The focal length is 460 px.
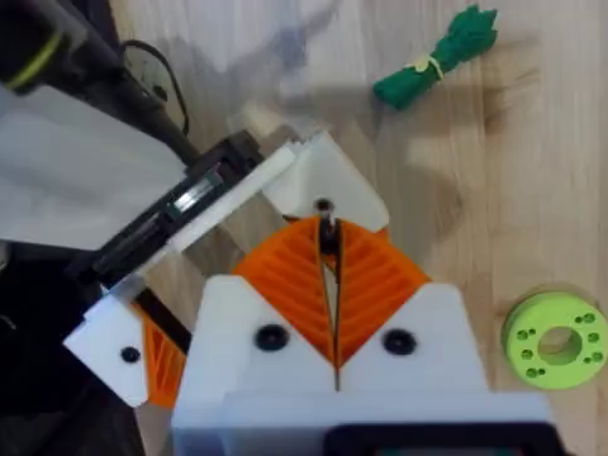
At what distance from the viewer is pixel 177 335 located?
0.265 metres

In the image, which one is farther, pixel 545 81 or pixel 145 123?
pixel 545 81

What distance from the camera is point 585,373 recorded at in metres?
0.396

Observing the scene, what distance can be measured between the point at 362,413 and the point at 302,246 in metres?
0.074

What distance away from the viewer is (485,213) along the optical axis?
38.9 centimetres

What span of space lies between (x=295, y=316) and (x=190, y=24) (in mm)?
316

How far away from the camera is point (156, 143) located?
7.91 inches

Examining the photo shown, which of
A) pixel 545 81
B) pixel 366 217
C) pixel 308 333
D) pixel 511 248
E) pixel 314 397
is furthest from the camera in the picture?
pixel 511 248

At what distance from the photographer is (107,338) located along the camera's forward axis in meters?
0.246

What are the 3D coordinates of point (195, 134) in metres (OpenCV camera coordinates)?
(-0.091, -0.079, 0.397)

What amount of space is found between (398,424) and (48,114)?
0.134m

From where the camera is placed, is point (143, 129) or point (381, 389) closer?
point (381, 389)

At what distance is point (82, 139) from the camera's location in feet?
0.528

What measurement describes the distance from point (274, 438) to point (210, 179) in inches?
5.06

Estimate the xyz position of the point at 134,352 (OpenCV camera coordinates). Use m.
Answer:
(-0.088, 0.066, 0.249)

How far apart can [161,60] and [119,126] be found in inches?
9.06

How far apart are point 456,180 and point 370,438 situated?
323 millimetres

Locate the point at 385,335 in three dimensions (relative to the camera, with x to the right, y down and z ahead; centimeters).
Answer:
(2.2, 2.9, 12.5)

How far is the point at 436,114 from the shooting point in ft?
1.221

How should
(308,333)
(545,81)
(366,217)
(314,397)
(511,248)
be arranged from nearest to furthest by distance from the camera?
(314,397)
(308,333)
(366,217)
(545,81)
(511,248)

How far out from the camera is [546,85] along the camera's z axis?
0.358m

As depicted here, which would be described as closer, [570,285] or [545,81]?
[545,81]

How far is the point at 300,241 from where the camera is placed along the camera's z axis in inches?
6.58
